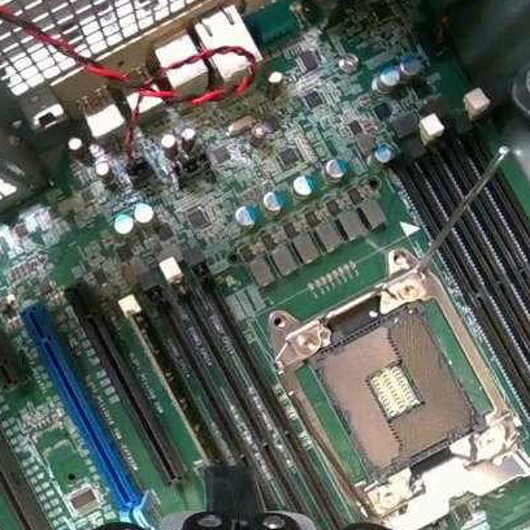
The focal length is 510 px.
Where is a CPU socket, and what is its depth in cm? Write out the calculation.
Pixel: (400, 391)
Edges: (313, 440), (480, 352)
Size in the image = √((480 − 313)² + (440 − 352)²) = 189 px
Physical size ≈ 7.8 cm
Distance from the camera = focal length × physical size ÷ size in the image = 510 × 7.8 ÷ 189 = 21.0 cm
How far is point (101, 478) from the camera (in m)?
0.212
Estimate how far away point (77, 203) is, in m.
0.217
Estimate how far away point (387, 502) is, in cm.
20.4
